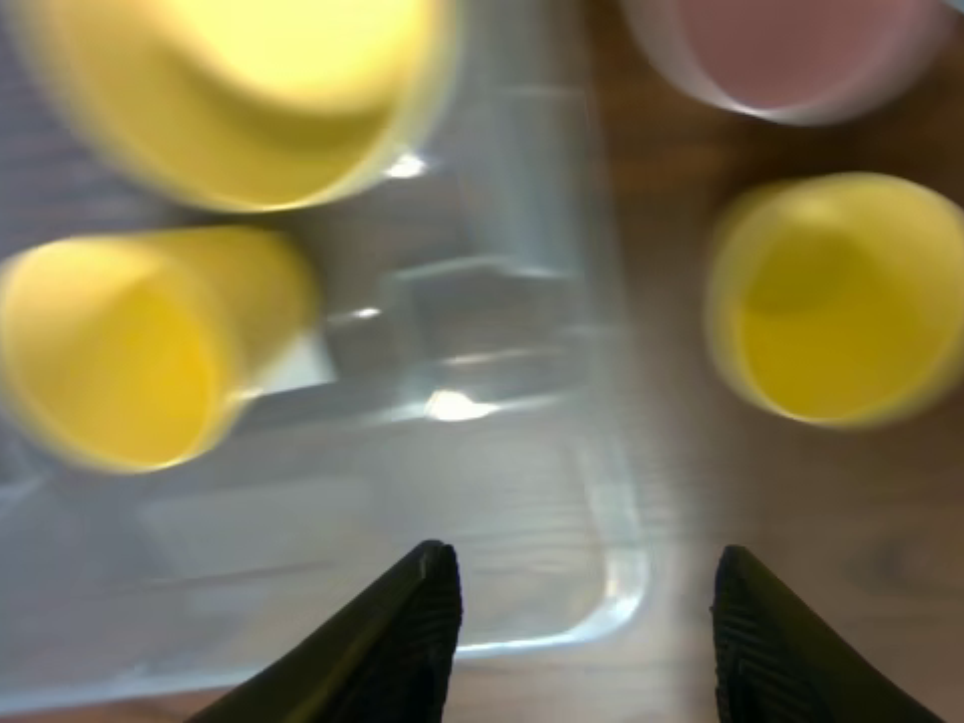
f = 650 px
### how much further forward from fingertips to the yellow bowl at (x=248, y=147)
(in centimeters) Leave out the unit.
17.1

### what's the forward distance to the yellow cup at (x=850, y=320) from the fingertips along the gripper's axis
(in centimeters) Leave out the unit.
14.4

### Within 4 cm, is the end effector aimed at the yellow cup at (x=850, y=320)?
no

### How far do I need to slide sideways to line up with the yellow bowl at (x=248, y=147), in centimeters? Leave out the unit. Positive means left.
12.0

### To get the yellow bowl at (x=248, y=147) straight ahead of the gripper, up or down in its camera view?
up

